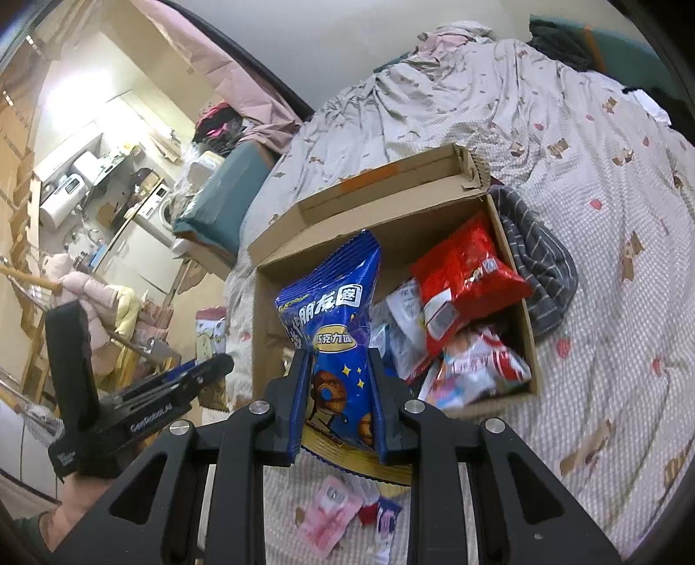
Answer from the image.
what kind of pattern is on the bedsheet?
it's a pale sheet with scattered brown bear-like figures and small pinkish-red shapes.
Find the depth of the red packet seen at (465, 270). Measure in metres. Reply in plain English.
Maybe 0.20 metres.
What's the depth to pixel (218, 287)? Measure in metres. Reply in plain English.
It's roughly 1.78 metres from the lens.
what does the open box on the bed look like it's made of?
brown cardboard
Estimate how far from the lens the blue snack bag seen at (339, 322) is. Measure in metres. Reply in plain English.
It's about 0.11 metres away.
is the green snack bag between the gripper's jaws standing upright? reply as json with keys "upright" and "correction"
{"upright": true, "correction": "the bag between the jaws is mostly blue, not green"}
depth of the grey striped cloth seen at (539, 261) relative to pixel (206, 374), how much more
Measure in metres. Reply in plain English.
The grey striped cloth seen at (539, 261) is farther by 0.05 metres.
